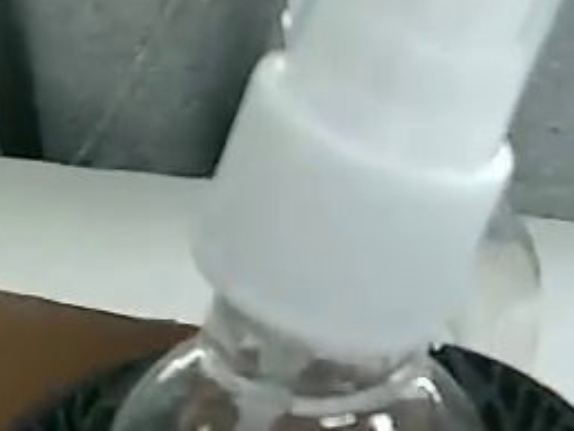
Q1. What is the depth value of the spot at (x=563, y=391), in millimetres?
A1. Around 266 mm.

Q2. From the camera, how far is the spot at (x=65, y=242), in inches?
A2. Around 13.1 in.

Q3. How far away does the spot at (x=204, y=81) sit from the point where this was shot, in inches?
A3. Around 15.9 in.

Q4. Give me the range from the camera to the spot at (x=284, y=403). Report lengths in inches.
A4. Around 3.8 in.

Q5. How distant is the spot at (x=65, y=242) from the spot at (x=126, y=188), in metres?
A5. Around 0.044 m.

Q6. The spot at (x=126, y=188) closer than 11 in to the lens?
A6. No.

